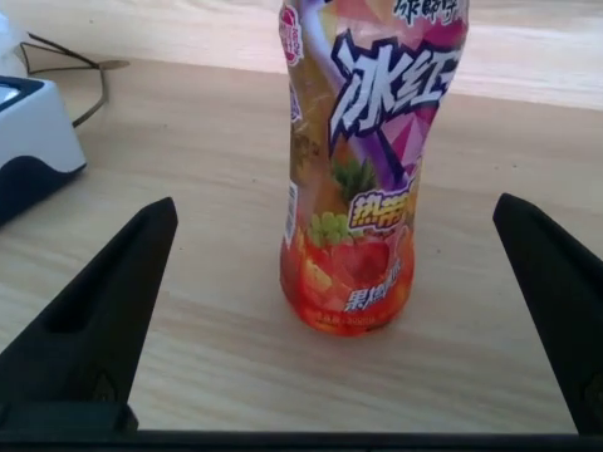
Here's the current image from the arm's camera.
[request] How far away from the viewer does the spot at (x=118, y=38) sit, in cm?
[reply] 57.7 cm
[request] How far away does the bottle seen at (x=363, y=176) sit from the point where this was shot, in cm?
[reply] 13.7 cm
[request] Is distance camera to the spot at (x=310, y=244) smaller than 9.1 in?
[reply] yes
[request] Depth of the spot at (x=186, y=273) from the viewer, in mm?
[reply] 230 mm
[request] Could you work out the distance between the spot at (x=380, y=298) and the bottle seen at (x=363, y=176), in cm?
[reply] 5.9 cm
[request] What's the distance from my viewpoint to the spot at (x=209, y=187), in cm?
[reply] 29.9 cm
